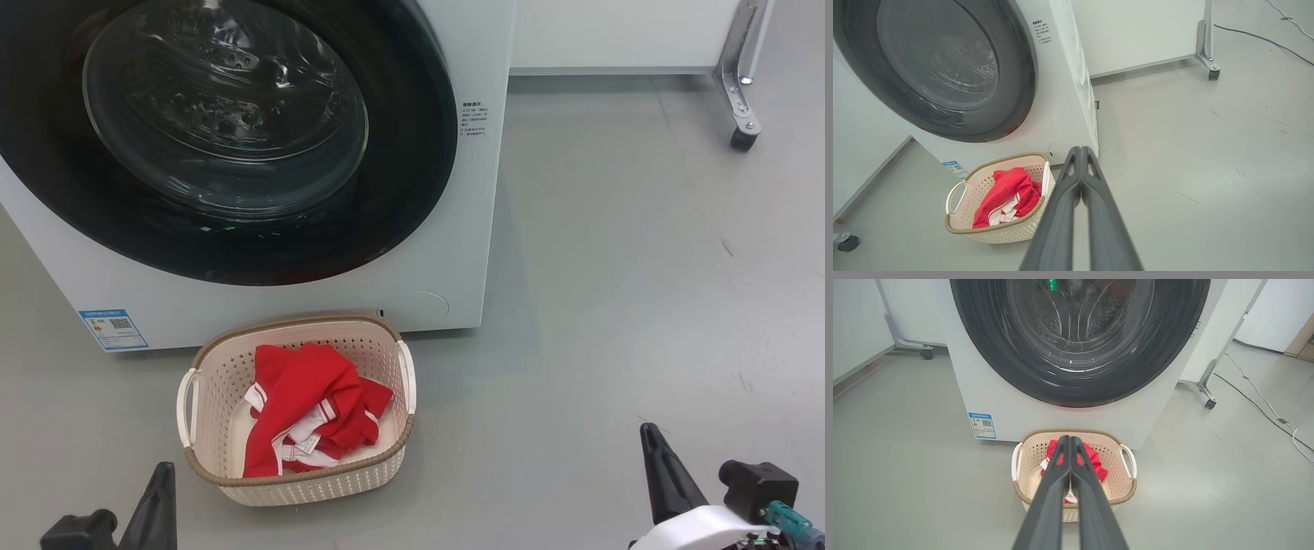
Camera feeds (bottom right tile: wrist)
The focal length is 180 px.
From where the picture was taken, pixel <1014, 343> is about 0.397 meters away.
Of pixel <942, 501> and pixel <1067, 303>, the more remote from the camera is pixel <942, 501>.
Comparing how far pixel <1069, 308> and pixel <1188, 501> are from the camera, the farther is pixel <1188, 501>.
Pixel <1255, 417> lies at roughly 1.003 meters from the camera.
